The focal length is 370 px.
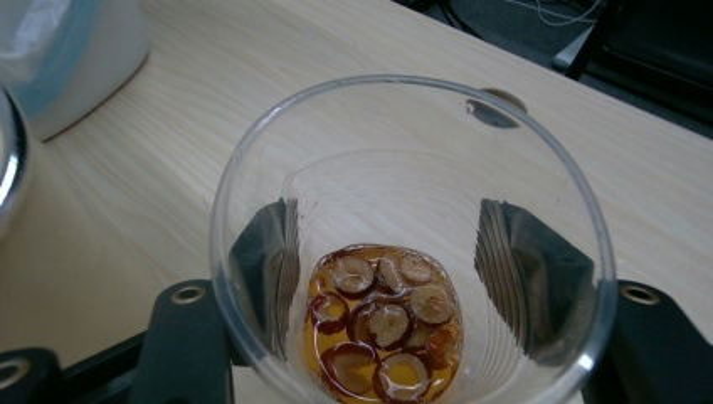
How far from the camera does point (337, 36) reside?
1.166 ft

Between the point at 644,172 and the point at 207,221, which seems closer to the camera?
the point at 207,221

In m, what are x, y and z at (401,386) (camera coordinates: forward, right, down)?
(0.085, 0.011, 0.043)

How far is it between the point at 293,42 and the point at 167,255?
0.231 m

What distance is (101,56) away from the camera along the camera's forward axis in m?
0.261

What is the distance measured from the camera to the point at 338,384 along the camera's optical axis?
0.278 feet

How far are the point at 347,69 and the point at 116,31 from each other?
17.9 cm

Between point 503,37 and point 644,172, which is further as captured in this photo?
point 503,37

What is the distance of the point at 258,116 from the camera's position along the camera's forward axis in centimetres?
28.2

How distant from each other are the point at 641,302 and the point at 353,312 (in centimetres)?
6.0

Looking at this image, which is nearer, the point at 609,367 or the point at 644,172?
the point at 609,367

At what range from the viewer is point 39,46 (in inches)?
8.09

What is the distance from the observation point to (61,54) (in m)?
0.222

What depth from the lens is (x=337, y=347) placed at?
0.293 feet

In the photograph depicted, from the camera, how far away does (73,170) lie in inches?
9.51

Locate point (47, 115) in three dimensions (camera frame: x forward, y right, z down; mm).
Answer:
(242, -206, -58)
